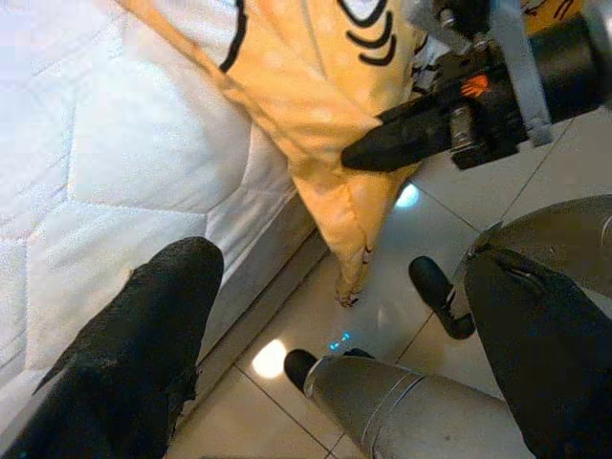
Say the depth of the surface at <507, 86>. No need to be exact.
I'd estimate 18 cm.
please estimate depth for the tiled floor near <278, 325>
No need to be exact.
The camera is 78 cm from the tiled floor near <278, 325>.
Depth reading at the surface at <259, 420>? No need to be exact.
Around 74 cm.
